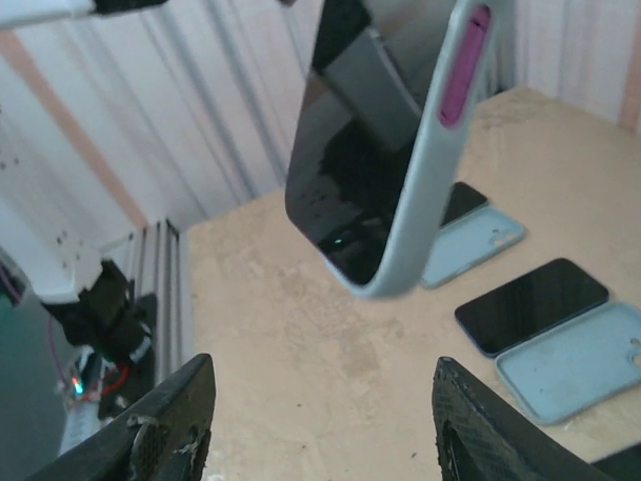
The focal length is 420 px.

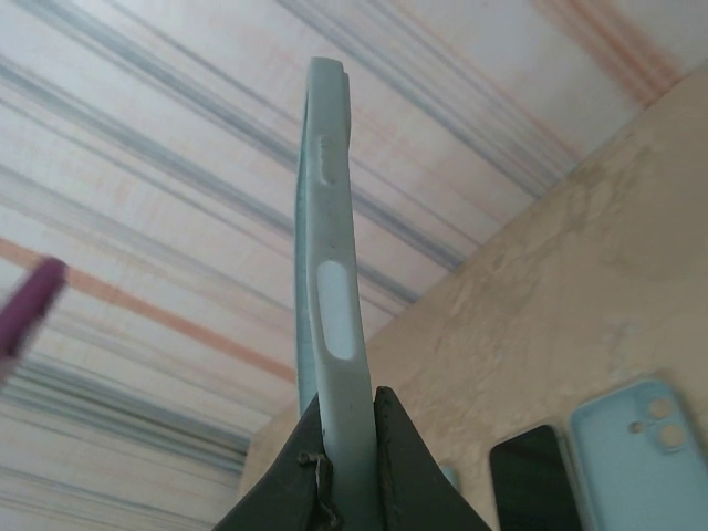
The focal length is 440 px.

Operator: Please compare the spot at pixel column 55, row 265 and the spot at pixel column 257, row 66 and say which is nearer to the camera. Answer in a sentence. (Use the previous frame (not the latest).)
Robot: Looking at the spot at pixel column 55, row 265 and the spot at pixel column 257, row 66, what sits nearer the lens is the spot at pixel column 55, row 265.
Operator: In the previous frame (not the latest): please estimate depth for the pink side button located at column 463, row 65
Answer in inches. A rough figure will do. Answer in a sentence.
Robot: Seen from the camera, the pink side button located at column 463, row 65 lies at a depth of 3 in.
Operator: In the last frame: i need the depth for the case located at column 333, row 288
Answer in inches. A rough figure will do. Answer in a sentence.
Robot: The estimated depth of the case located at column 333, row 288 from the camera is 3 in.
